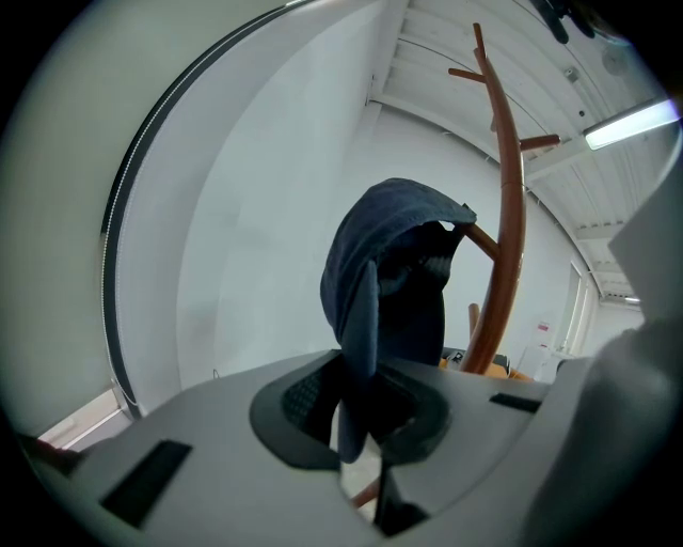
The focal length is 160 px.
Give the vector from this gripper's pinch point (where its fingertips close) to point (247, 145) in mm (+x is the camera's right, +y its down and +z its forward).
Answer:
(-158, -251, 79)

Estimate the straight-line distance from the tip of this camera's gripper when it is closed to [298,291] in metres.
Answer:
0.852

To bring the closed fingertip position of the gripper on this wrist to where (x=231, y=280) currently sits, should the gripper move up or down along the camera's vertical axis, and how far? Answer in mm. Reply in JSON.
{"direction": "up", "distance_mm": 39}

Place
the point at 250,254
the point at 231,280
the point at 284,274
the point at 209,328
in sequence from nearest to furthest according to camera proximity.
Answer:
the point at 209,328 < the point at 231,280 < the point at 250,254 < the point at 284,274

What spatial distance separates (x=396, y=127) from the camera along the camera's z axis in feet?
3.597

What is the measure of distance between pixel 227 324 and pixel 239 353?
0.450 feet

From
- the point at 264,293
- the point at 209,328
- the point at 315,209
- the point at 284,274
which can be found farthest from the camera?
the point at 315,209

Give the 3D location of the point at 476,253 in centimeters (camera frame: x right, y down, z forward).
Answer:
(116.1, -16.7, 116.5)

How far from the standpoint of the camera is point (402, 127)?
1.099 metres

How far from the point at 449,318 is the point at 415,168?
50.89 inches

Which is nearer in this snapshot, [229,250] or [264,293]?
[229,250]

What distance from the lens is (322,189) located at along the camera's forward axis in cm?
75.7

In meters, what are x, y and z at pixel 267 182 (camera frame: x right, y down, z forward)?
(-0.158, -0.188, 0.288)

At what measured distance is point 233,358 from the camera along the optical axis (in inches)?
13.27

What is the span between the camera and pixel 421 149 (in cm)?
111.5

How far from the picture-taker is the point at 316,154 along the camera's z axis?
1.605 feet

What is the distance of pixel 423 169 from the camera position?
1.124 meters

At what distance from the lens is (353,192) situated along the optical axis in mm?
1094

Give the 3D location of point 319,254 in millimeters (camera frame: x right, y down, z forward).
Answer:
(-164, -124, 1085)

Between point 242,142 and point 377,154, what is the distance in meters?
1.259

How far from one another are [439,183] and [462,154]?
515 mm

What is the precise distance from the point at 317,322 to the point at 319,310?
0.088 meters

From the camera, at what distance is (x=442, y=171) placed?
112.7cm

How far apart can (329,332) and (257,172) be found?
1061mm

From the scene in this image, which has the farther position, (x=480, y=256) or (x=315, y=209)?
(x=480, y=256)

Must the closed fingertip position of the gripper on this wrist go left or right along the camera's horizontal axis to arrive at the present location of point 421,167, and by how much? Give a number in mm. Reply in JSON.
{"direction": "right", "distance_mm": 637}

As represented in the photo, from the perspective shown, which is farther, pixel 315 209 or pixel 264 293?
pixel 315 209
